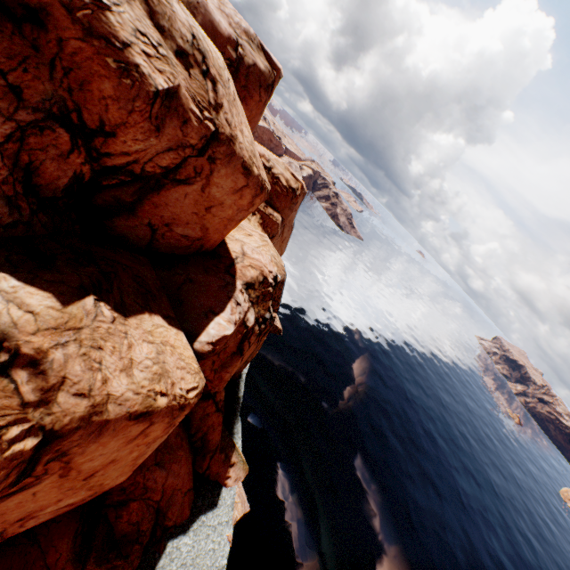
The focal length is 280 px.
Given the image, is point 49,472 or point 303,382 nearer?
point 49,472

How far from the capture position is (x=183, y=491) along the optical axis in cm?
2161

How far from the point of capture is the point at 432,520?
43.6 metres

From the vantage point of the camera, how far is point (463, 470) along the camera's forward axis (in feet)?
199

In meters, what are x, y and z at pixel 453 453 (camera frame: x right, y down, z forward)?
(37.22, 37.22, 62.84)

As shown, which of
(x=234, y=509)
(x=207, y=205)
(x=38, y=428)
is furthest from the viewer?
(x=234, y=509)

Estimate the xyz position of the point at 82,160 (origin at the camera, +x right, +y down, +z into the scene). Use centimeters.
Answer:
(-887, -544, 1248)

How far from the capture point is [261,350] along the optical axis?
43062 mm

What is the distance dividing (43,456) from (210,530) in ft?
64.7

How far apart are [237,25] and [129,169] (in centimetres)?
1605

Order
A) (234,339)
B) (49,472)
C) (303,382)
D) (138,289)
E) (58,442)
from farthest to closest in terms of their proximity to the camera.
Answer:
(303,382), (234,339), (138,289), (49,472), (58,442)

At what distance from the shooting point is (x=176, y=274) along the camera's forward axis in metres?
21.1

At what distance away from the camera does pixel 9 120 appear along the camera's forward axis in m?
9.84

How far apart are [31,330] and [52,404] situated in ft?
8.70

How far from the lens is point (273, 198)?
1578 inches

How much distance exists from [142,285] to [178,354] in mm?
4288

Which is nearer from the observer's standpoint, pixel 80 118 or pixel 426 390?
pixel 80 118

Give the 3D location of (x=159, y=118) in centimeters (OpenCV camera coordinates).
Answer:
(-583, -778, 1327)

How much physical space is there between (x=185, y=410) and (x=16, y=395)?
8057 mm

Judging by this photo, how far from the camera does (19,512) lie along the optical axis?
11984 millimetres

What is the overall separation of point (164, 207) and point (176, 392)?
11241mm

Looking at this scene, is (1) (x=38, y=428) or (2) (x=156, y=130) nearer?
(1) (x=38, y=428)

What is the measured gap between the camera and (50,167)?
459 inches
